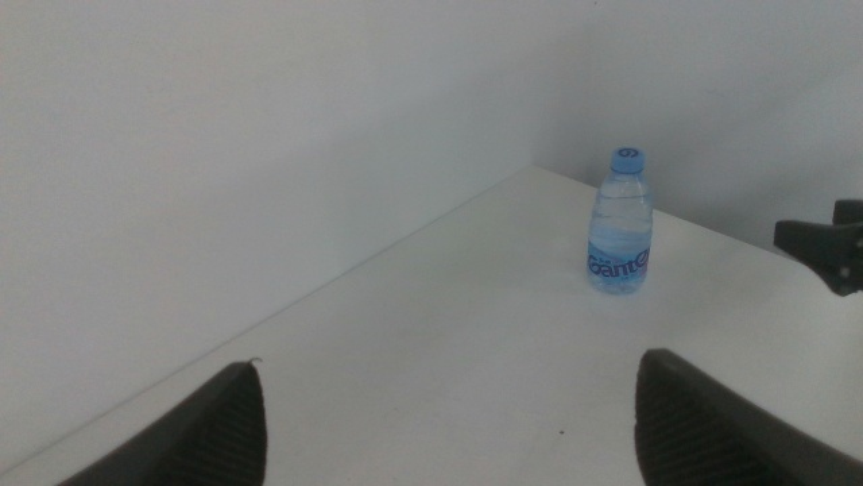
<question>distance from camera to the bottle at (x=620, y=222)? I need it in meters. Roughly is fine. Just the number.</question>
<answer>0.62</answer>
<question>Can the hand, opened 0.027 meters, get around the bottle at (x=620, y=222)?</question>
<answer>Nope</answer>
